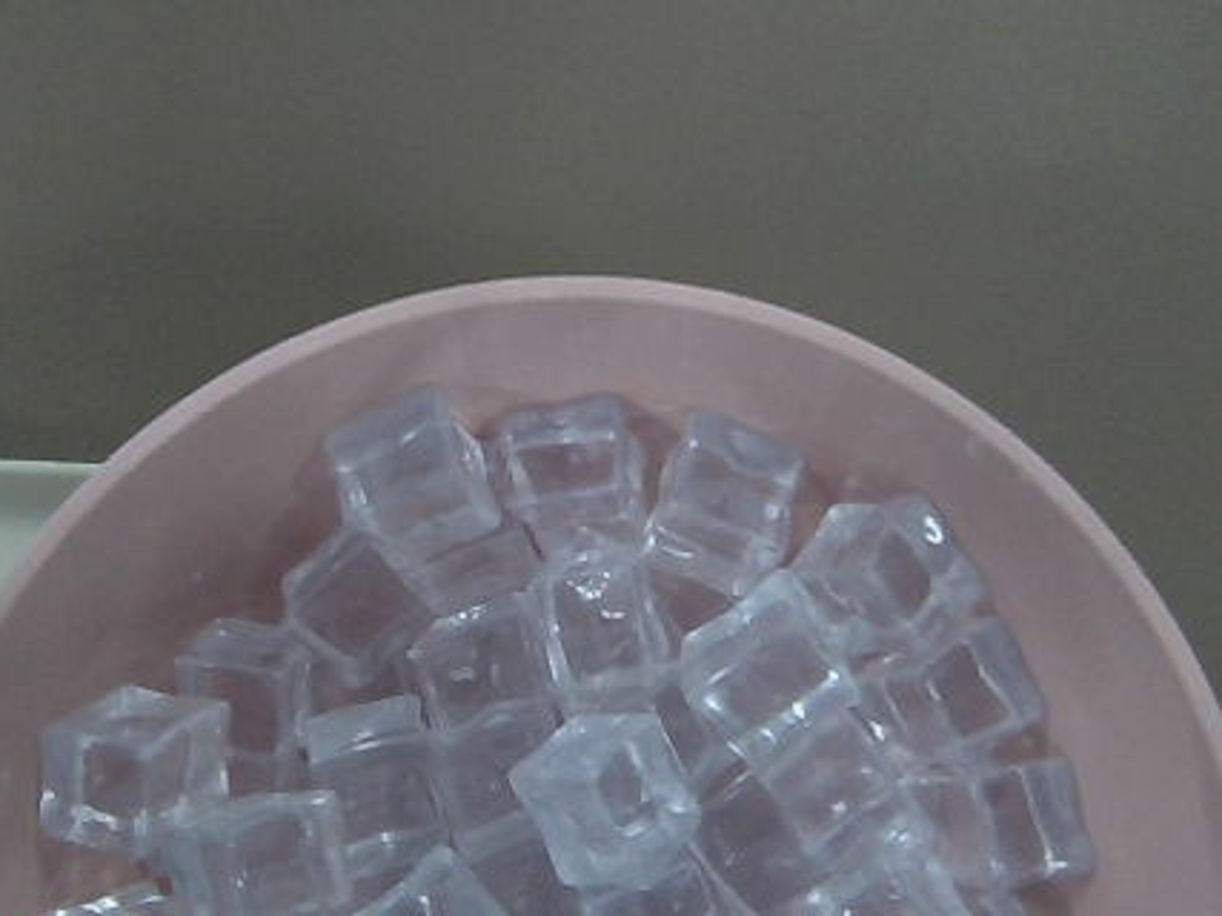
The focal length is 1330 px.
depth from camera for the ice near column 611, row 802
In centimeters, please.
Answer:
It's roughly 22.6 centimeters from the lens.
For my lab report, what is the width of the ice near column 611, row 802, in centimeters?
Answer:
About 2.7 centimeters across.
